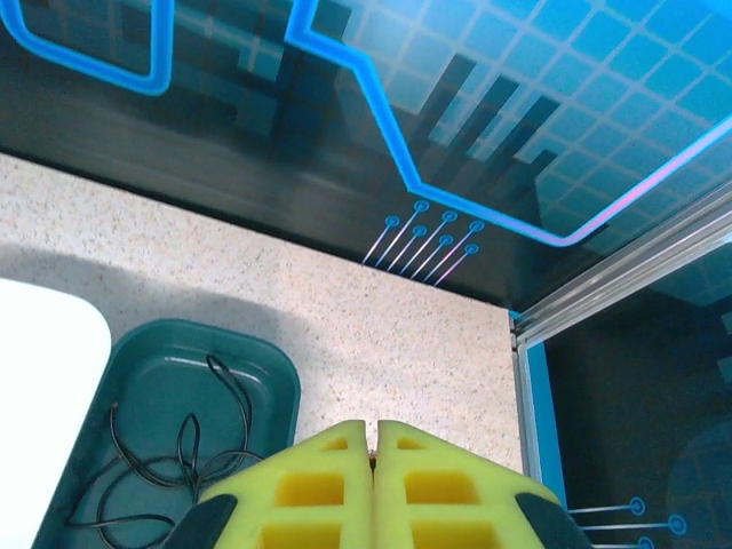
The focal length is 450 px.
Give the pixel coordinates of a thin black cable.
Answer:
(172, 459)

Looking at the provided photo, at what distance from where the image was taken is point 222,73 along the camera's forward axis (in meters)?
0.391

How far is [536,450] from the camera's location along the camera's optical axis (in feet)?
1.866

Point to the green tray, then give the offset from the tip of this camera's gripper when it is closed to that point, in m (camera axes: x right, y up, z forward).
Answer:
(270, 365), offset (-0.097, -0.050, 0.346)

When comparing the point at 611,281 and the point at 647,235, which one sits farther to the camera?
the point at 611,281

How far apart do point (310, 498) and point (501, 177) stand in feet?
1.445

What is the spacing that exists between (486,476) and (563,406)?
1.981ft

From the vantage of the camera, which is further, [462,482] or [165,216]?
[165,216]

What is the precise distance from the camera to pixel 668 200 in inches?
18.27

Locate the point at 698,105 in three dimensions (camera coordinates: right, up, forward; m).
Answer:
(0.279, 0.146, 0.374)

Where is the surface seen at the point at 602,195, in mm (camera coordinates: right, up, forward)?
(247, 89, 468)

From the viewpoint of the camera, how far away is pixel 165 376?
0.428 m

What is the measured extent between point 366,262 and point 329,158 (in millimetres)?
180

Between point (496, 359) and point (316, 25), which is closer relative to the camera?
point (316, 25)

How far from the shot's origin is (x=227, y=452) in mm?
410

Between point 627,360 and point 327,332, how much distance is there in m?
0.356

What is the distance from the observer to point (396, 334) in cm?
56.2

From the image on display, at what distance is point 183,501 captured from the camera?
38.7cm

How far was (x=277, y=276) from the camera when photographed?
53.6 centimetres
